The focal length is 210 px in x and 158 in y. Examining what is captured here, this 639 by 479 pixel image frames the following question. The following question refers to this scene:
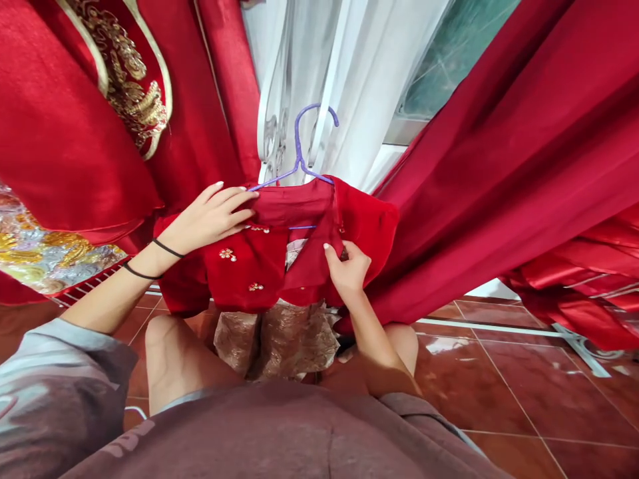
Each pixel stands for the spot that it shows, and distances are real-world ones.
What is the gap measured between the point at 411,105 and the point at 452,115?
0.819 ft

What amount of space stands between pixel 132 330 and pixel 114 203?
112.3cm

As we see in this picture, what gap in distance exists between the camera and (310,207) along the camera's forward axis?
339 mm

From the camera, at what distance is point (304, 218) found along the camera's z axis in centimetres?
36.5

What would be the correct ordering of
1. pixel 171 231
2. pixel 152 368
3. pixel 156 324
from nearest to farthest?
pixel 171 231 < pixel 152 368 < pixel 156 324

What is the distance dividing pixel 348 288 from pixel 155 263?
26.9 centimetres

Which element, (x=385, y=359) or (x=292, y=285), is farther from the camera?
(x=292, y=285)

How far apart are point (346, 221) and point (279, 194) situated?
0.450 feet

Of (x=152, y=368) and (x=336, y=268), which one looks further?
(x=152, y=368)

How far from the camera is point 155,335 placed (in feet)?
1.505

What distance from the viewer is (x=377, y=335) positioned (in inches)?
12.76

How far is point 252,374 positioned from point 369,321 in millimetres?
774

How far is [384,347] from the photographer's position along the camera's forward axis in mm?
326

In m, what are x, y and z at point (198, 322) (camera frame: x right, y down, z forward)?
(-0.592, 0.542, 0.943)

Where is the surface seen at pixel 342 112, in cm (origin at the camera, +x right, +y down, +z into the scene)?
(4.2, -32.9, 42.4)

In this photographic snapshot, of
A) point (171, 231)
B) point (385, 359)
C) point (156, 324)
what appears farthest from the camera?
point (156, 324)

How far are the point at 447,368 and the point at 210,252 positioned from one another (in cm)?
137.6

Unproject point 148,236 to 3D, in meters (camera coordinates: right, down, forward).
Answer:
(-0.278, -0.007, 0.300)

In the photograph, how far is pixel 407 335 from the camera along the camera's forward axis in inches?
23.93

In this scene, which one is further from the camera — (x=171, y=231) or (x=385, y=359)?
(x=385, y=359)

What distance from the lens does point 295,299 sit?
20.73 inches

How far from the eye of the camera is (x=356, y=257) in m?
0.327

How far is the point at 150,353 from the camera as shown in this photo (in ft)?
1.390
